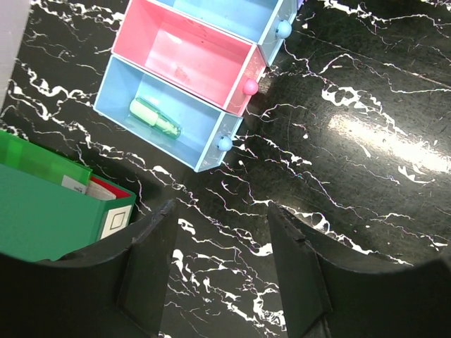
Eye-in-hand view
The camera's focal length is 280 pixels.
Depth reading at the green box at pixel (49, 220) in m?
0.354 m.
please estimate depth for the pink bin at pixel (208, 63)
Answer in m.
0.371 m.
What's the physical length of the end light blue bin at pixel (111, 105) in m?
0.182 m.
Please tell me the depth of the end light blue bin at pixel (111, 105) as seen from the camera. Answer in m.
0.371 m.
